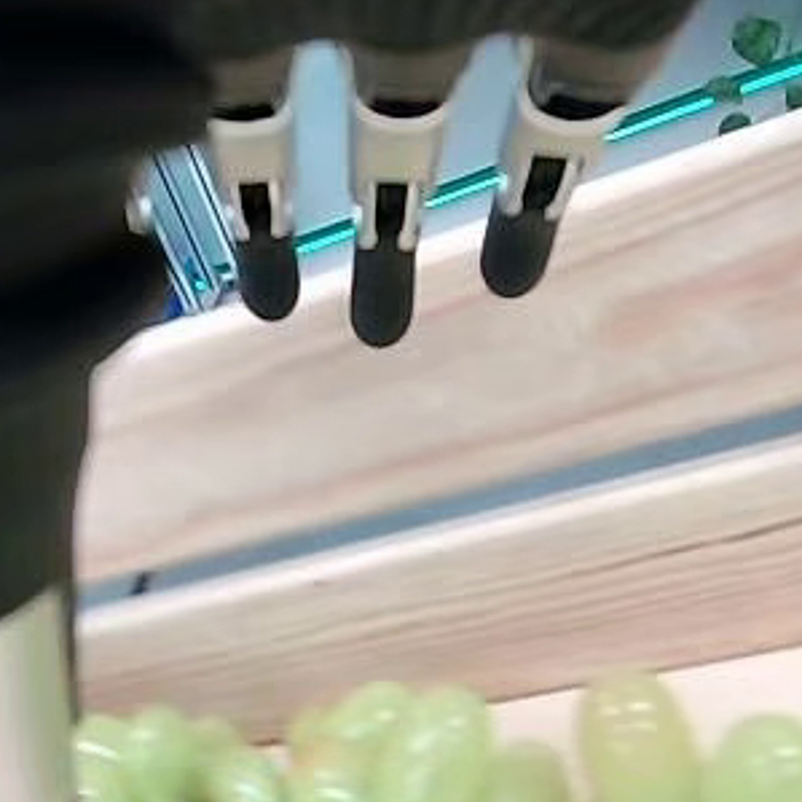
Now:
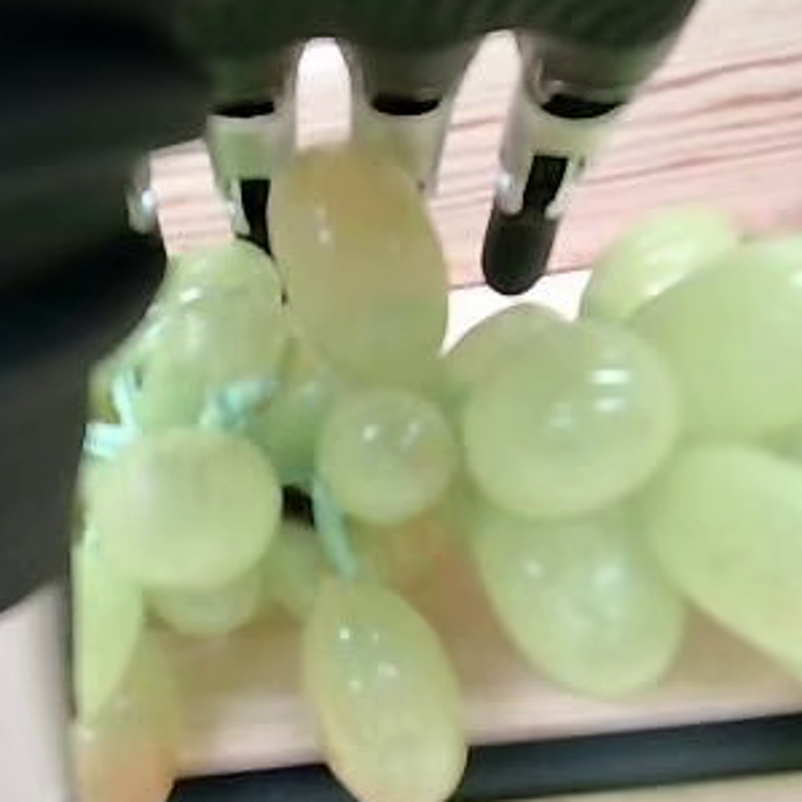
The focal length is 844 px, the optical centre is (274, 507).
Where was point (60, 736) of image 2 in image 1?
on the gripper
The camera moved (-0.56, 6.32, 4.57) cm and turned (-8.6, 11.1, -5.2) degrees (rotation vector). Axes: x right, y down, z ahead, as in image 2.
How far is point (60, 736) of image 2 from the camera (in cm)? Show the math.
Match in image 1: it moves with the camera, so can't triangulate
Depth: about 7.5 cm
